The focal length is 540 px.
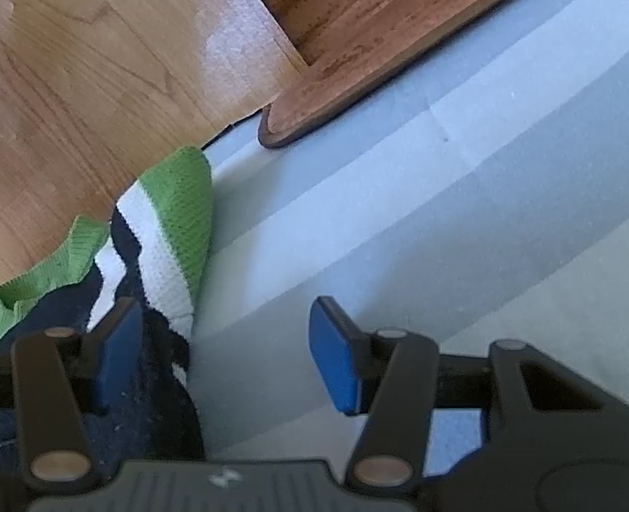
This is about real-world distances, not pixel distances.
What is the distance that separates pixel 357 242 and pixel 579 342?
0.10 meters

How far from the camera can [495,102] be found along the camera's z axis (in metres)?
0.19

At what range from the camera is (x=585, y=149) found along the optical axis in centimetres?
14.8

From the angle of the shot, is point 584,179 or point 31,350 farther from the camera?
point 584,179

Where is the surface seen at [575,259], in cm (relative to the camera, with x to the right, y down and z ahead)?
(6.7, 0.3, 12.8)

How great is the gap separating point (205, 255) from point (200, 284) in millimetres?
17

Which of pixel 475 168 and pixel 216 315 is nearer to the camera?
pixel 475 168

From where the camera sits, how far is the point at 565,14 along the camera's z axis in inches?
7.75

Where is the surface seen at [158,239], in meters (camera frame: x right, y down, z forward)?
(-0.071, -0.007, 0.242)

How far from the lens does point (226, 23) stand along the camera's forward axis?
0.34 meters

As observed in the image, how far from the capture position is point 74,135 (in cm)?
39.8

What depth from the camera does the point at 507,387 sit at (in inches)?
3.09

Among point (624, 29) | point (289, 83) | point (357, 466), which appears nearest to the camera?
point (357, 466)

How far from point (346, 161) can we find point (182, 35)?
193 millimetres

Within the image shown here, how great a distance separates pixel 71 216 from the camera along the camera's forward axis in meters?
0.44

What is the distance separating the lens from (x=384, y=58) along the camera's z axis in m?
0.27

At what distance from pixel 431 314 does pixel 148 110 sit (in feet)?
1.04

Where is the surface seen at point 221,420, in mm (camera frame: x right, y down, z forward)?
(-29, 54, 171)

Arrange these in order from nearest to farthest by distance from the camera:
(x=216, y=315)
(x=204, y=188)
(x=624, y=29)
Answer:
(x=624, y=29) < (x=216, y=315) < (x=204, y=188)

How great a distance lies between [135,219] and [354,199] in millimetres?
117

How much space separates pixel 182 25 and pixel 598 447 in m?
0.37

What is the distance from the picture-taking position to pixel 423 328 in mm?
148
